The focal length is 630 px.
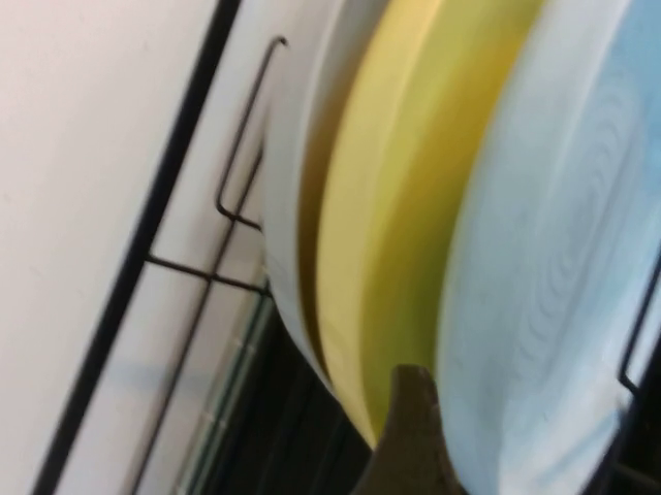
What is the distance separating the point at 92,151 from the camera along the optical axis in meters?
0.274

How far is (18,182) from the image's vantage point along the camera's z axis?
25.4 cm

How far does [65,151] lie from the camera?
0.265 metres

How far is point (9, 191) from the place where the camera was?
0.252 meters

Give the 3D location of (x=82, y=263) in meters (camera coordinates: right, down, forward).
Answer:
(-0.112, 0.005, 0.283)

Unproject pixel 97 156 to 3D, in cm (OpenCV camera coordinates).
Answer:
(-10.3, -4.2, 27.6)

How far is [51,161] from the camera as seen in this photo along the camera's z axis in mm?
262

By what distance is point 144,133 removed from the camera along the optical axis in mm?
289

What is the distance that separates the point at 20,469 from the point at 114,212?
126 millimetres

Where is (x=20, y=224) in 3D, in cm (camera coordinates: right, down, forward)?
(-12.8, -1.2, 25.9)

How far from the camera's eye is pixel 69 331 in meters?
0.288

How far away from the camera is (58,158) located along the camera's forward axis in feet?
0.865

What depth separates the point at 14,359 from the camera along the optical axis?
10.73 inches
